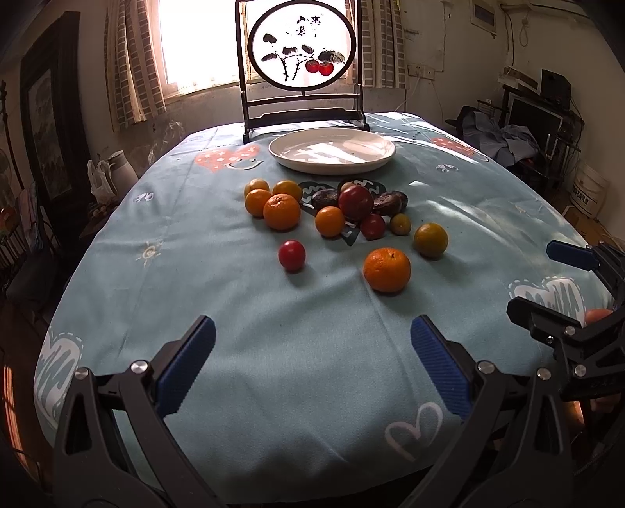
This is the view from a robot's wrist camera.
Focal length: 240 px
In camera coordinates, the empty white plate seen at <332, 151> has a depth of 48 centimetres.
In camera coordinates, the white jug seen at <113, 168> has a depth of 74 centimetres.
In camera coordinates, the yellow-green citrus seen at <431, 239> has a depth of 23 centimetres.
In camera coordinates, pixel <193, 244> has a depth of 28 centimetres.
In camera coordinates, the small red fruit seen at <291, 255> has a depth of 23 centimetres.
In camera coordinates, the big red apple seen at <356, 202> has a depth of 26 centimetres.
